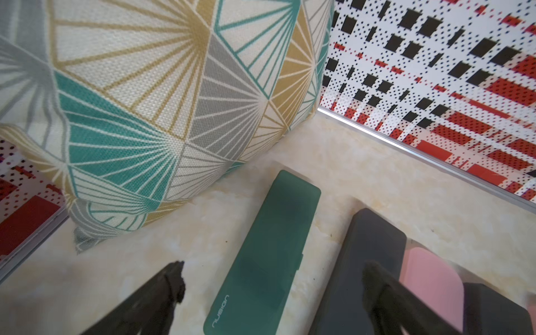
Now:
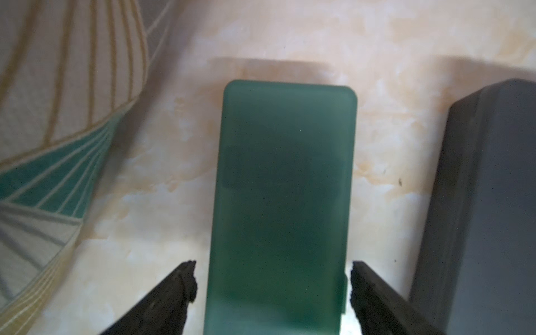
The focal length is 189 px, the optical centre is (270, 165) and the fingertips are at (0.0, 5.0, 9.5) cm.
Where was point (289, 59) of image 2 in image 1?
[301, 173]
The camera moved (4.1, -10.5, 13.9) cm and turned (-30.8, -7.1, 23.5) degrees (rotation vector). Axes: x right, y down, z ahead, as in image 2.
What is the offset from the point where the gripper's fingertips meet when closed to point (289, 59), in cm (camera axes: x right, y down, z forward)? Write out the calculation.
Same point in image 1: (301, 173)
Lens distortion: small, but non-square pixels can throw off triangulation
Depth ~ 11.8 cm
Right of the camera ~ 1.2 cm
Down from the camera ~ -6.2 cm
From the fingertips = (right, down, depth) - fingertips = (1.2, -6.2, 11.8) - (0.0, 5.0, 9.5) = (1.2, -11.2, 2.3) cm
Is that point where the fingertips would close? no
